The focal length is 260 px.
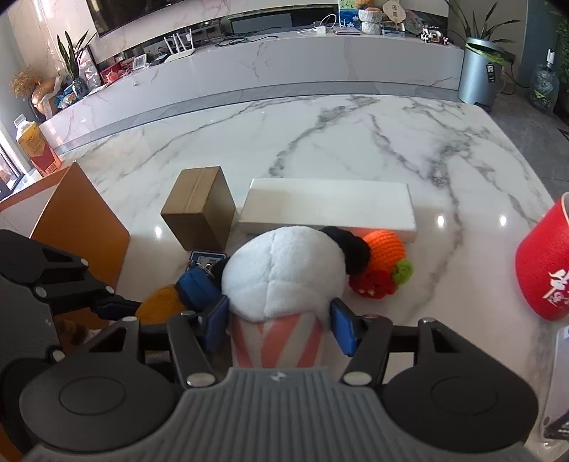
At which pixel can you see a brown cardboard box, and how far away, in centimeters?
(201, 206), 20.6 centimeters

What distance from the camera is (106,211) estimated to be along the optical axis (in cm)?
23.9

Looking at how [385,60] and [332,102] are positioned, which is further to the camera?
[385,60]

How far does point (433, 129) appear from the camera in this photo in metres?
0.329

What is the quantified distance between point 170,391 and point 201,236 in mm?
188

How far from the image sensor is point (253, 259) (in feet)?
0.444

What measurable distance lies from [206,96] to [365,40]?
3.400ft

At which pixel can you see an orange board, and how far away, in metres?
(78, 220), 0.194 metres

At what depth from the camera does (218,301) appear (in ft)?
0.403

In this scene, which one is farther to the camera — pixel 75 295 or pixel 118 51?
pixel 118 51

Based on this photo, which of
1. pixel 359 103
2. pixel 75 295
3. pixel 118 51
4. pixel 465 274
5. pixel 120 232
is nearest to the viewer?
pixel 75 295

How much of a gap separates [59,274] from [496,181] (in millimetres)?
447

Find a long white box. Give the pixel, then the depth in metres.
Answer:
[327, 206], 0.225 metres

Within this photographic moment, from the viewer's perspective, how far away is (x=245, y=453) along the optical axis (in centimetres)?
3.5

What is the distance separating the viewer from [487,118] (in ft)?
1.145

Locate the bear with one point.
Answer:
(164,302)

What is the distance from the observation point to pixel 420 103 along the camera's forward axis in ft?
1.251

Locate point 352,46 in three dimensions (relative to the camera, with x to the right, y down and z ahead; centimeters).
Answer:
(40.9, -109.0, 118.2)

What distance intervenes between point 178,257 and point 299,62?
4.891 ft

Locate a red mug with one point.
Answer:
(544,270)

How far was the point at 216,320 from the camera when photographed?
105 mm

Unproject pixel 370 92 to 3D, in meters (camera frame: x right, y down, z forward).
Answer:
(0.500, -0.818, 1.263)
